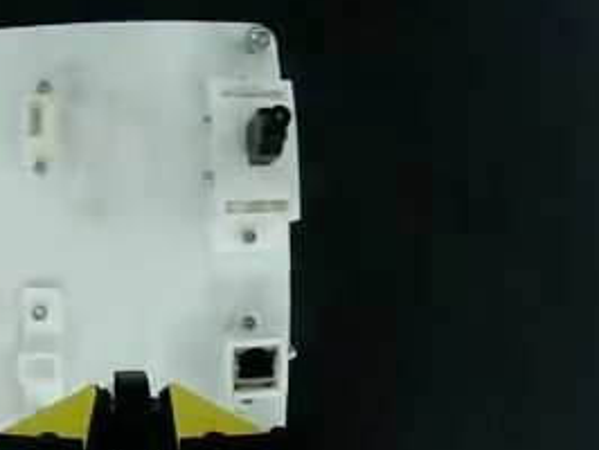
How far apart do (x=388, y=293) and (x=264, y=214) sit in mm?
75

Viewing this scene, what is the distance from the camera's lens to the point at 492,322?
0.226 metres

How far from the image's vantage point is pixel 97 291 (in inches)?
6.35

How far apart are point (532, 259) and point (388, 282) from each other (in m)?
0.094

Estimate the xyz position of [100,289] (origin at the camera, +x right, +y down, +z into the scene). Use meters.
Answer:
(-0.072, 0.024, 0.162)

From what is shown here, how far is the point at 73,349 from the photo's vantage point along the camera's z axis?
157 mm

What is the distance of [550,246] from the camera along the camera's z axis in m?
0.243

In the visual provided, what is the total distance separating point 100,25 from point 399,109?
13.6 cm

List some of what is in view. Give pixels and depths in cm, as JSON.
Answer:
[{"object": "Ethernet socket", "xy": [253, 363], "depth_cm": 16.5}]

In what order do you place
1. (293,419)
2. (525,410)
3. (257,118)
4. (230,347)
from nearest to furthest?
(257,118), (230,347), (293,419), (525,410)

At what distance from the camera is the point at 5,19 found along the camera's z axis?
0.161m

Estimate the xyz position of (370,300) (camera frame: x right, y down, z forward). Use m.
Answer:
(0.032, 0.032, 0.204)

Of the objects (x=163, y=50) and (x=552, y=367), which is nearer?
(x=163, y=50)

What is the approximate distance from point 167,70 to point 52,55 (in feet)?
0.153

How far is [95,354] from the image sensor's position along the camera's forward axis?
0.160 meters

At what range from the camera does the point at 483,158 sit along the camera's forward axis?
0.751 ft

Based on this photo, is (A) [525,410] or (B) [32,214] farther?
(A) [525,410]

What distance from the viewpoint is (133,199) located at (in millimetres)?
167
